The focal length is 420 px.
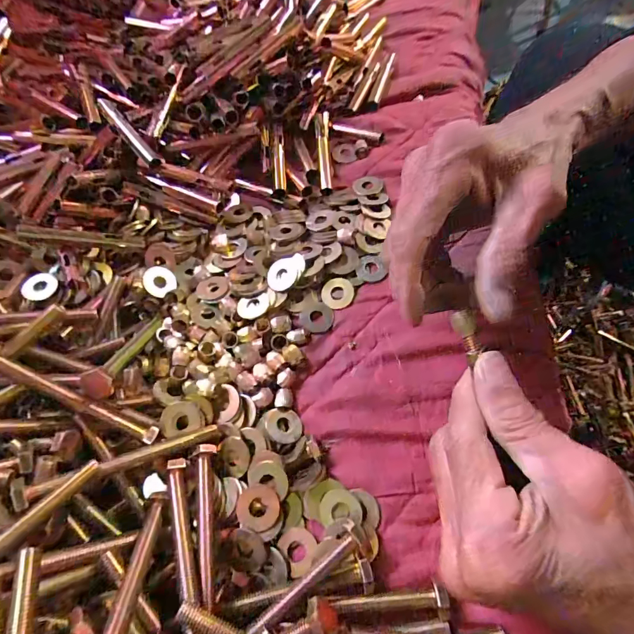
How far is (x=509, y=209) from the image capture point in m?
0.204

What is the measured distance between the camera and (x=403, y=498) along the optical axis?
24.1 cm

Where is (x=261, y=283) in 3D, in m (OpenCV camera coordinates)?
(-0.042, -0.025, 0.317)

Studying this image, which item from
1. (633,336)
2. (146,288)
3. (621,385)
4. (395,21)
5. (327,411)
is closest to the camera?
(327,411)

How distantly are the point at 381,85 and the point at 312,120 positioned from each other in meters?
0.087

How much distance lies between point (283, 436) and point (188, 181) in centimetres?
22.7

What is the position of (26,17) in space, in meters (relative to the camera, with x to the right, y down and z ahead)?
(-0.375, -0.387, 0.541)

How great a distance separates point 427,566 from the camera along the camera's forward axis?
223 mm

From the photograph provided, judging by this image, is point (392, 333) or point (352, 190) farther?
point (352, 190)

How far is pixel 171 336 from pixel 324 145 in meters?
0.219

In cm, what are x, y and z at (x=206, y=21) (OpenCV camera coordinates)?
(-10.3, -27.6, 39.1)

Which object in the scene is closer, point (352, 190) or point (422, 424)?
point (422, 424)

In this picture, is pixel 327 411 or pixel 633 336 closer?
pixel 327 411

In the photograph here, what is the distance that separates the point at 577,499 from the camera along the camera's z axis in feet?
0.506

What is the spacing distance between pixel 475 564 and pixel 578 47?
4.962 ft

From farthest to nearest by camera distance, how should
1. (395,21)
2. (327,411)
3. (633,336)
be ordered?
(633,336) > (395,21) > (327,411)

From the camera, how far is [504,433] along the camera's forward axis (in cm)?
18.0

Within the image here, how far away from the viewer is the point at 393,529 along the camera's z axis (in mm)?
235

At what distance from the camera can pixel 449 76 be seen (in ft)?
1.366

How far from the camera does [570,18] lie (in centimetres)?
117.2

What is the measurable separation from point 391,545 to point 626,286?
0.760 meters

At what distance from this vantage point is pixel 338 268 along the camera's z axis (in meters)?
0.318

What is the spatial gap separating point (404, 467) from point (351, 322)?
10.4 centimetres
